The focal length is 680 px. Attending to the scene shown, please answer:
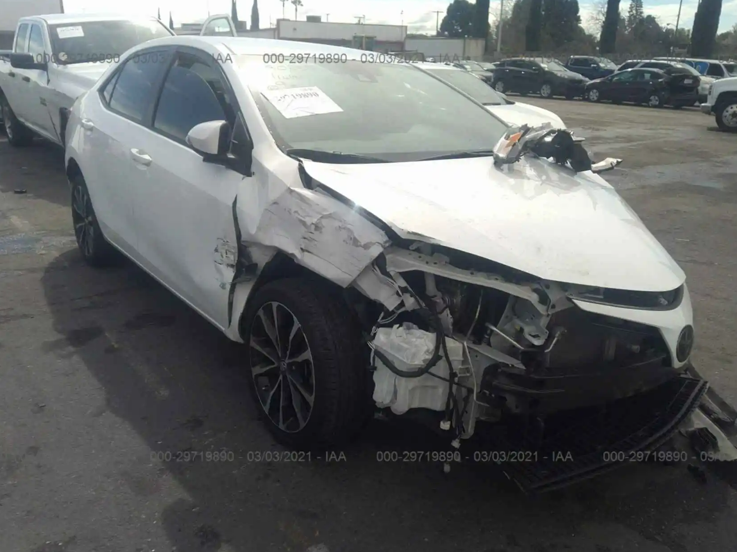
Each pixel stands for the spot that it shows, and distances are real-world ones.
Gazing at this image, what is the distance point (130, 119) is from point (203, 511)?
2714 mm

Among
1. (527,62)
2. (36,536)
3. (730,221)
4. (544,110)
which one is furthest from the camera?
(527,62)

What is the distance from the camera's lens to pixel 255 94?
340 centimetres

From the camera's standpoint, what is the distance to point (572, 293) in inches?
97.7

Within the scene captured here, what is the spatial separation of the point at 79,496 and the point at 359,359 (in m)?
1.30

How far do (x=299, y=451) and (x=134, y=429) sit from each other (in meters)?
0.86

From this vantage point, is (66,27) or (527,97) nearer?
(66,27)

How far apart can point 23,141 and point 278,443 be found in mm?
10440

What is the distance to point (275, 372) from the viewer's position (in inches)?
123

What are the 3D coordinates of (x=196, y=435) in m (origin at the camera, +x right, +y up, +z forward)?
(-0.83, -0.77, 3.24)

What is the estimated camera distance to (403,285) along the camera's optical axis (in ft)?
8.43

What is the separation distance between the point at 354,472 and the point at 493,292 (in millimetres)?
1057

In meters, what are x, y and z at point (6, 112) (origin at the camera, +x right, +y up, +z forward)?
(-6.00, 2.72, 11.34)

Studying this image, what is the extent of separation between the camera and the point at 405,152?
3386 millimetres

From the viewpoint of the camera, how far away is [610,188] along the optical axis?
361cm

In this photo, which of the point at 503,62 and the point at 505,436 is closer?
the point at 505,436

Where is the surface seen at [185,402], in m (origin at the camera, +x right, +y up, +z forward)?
(-0.96, -0.67, 3.55)

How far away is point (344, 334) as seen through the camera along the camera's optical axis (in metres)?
2.75

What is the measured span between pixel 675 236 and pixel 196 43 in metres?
5.21

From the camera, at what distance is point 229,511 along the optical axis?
2.72 m

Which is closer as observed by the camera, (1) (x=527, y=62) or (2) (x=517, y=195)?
(2) (x=517, y=195)

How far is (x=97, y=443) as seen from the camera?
3175mm

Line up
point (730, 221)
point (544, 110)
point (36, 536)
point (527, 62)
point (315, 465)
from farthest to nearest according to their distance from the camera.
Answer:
point (527, 62) → point (544, 110) → point (730, 221) → point (315, 465) → point (36, 536)
